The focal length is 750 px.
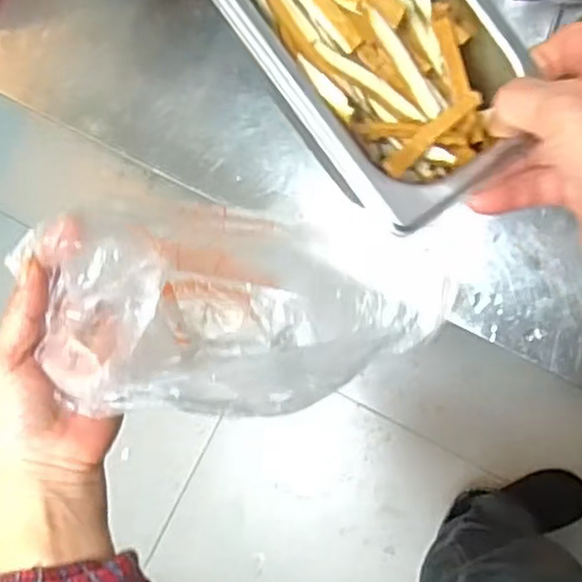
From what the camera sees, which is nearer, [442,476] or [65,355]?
[65,355]

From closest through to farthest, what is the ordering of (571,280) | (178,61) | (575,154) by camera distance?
(575,154) → (571,280) → (178,61)

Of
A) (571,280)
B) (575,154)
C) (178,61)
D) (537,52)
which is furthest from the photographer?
(178,61)

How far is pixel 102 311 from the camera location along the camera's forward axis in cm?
40.9

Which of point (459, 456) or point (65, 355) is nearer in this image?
point (65, 355)

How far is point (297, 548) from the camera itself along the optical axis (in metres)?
1.35

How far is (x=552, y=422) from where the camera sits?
1.31m

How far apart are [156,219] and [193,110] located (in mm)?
199

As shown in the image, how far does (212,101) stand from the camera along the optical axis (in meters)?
0.58

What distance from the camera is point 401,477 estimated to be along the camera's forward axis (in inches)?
51.69

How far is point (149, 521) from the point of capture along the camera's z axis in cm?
136.2

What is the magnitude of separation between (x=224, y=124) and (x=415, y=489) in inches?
36.13

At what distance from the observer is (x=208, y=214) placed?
1.400ft

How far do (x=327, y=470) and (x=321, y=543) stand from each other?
133mm

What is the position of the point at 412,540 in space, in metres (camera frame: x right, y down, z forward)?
(0.214, 0.439, 1.305)

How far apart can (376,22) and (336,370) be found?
23.6cm

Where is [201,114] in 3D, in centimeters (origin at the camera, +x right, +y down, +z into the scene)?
(-6.7, -13.3, 57.6)

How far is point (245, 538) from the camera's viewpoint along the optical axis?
135.7 centimetres

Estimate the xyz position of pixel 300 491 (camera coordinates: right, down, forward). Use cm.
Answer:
(1.6, 36.3, 134.9)

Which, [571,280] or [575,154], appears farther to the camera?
[571,280]

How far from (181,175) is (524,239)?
0.832 feet

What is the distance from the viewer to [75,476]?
414mm

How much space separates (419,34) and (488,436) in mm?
1066
